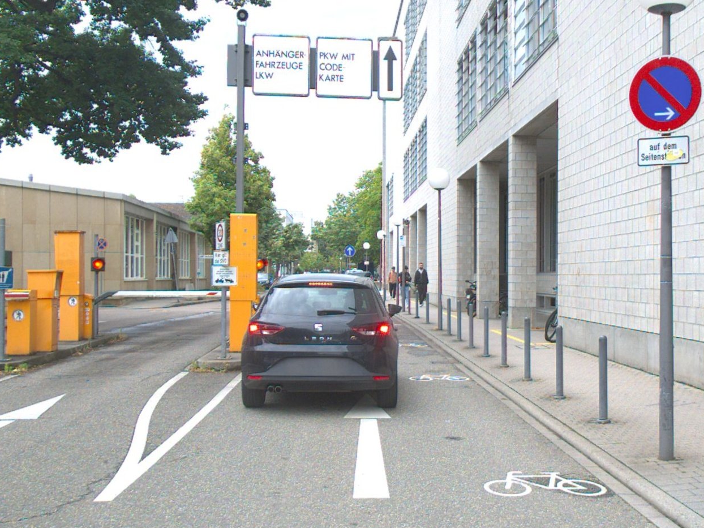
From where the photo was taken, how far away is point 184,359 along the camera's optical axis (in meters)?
15.3

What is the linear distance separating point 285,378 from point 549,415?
9.14 ft

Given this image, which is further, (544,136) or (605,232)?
(544,136)

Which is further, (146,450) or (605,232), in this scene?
(605,232)

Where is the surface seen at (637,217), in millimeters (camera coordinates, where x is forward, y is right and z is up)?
(13408, 4278, 667)

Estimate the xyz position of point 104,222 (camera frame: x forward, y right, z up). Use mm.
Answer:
(44057, -11581, 1849)

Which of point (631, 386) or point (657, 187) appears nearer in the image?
point (631, 386)

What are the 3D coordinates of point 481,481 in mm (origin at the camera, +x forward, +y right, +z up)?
(6668, 952, -1526)

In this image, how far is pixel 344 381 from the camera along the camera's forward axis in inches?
373

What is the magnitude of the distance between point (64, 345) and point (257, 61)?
606 cm

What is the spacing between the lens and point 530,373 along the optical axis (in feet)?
41.3

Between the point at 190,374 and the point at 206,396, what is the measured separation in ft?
7.82

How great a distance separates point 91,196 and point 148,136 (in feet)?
49.8

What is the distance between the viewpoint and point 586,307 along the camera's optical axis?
53.4 ft

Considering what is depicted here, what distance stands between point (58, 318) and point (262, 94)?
5163mm

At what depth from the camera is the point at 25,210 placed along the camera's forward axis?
1732 inches

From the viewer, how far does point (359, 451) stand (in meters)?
7.81

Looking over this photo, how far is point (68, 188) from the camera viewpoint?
144ft

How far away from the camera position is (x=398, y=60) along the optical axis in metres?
16.8

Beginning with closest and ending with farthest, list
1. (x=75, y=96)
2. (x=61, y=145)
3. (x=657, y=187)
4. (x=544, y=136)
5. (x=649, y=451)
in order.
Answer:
(x=649, y=451)
(x=657, y=187)
(x=544, y=136)
(x=75, y=96)
(x=61, y=145)

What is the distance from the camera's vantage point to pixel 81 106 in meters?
30.7

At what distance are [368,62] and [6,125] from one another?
64.6ft

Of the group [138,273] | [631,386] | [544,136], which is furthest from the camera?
[138,273]
